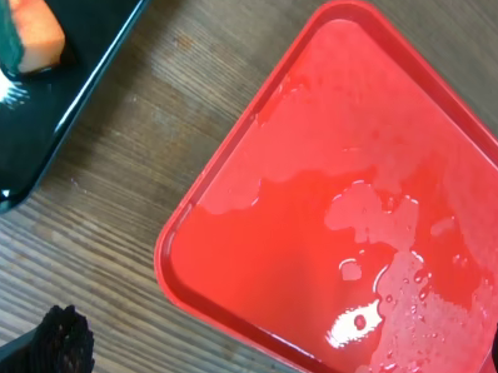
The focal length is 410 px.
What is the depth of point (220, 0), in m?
0.317
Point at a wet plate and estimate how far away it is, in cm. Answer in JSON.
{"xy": [362, 232], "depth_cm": 38.4}
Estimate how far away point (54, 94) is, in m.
0.277
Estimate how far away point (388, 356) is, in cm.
41.1
